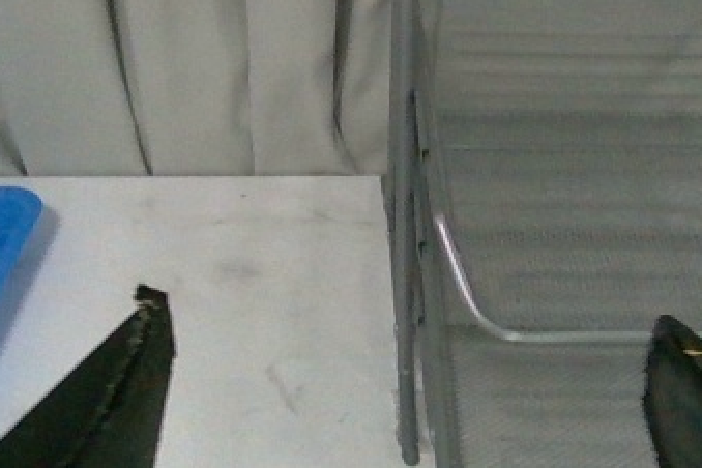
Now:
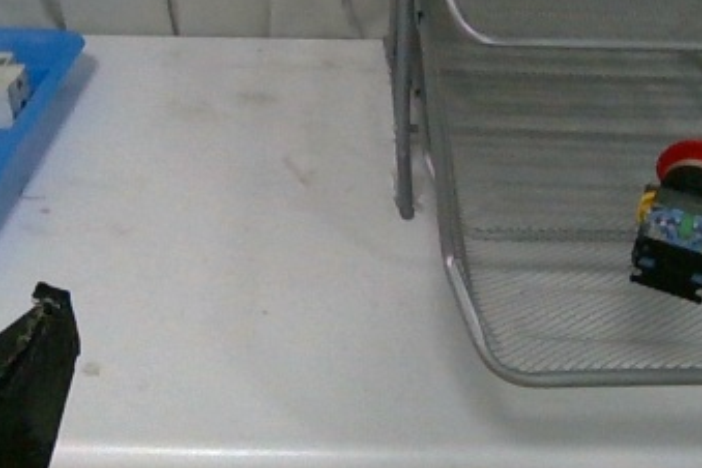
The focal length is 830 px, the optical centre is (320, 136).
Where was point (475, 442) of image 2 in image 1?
out of view
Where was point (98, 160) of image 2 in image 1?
[52, 375]
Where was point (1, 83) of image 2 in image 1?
out of view
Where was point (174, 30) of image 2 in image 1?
[147, 169]
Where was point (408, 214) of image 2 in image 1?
[413, 457]
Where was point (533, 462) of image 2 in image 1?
out of view
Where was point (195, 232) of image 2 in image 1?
out of view
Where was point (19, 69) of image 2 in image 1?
out of view
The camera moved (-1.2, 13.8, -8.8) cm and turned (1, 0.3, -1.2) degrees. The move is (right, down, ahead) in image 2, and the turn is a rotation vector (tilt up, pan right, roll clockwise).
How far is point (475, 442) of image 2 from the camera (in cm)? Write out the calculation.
In image 1: out of view, so can't triangulate
Depth by eye: about 39.4 cm
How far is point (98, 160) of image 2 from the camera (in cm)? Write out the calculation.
In image 1: (52, 375)
Lens distortion: small
With the camera's turn undone = (52, 375) rotated by (-1, -0.3, 1.2) degrees = (41, 385)
Parallax in y = 385 - 160 = 225 px
Pixels from centre = 385 - 136 = 249 px
Depth = (focal length * move down - pixels from centre * move ahead) / parallax = (830 * 13.8 - 249 * (-8.8)) / 225 = (11454 - (-2191.2)) / 225 = 13645.2 / 225 = 60.6 cm
